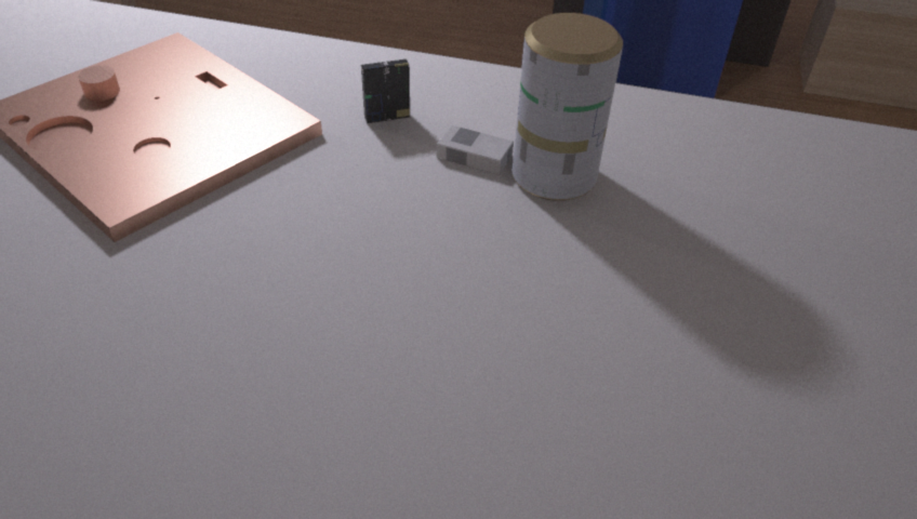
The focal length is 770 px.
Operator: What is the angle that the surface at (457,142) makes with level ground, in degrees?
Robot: 1 degree
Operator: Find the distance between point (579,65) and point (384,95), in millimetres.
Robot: 194 mm
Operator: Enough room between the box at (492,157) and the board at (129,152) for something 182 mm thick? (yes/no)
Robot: no
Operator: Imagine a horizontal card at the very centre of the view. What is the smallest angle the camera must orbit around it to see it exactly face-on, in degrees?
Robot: 46 degrees
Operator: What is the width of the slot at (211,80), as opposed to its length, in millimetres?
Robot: 13 mm
